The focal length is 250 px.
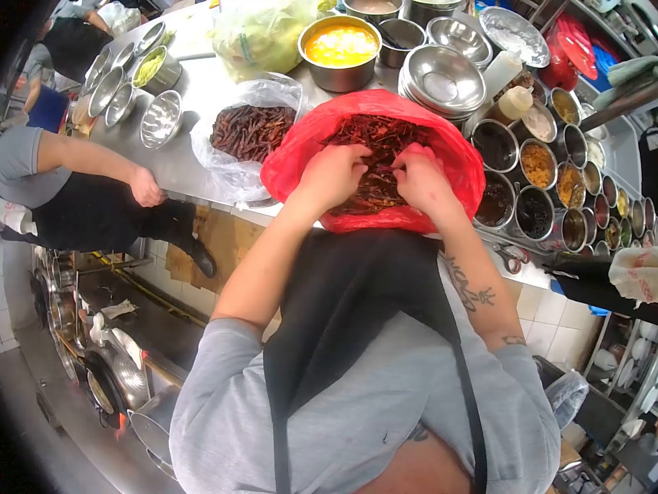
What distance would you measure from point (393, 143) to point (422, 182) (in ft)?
0.437

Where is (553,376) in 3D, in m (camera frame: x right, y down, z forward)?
(1.221, 0.744, 0.841)

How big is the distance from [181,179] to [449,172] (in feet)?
2.134

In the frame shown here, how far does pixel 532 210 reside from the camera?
1.344ft

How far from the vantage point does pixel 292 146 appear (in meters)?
0.331

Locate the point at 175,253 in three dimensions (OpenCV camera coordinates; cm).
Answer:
(-98.5, 4.1, 140.3)

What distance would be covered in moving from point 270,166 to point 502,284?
38.7 cm

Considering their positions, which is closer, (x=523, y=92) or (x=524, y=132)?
(x=523, y=92)

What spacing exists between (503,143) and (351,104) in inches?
14.75

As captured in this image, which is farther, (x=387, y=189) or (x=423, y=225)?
(x=387, y=189)

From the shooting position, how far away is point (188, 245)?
52.35 inches

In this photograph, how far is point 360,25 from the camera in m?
0.404

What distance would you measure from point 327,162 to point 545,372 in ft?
5.076

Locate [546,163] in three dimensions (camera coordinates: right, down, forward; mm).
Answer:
(494, -195, 397)

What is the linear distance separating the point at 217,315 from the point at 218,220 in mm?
1232

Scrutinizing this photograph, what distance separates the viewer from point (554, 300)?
3.851ft

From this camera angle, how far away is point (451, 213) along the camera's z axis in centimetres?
32.9

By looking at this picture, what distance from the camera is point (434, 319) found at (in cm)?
24.7

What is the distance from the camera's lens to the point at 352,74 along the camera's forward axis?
0.473 metres

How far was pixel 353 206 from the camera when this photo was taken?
17.31 inches
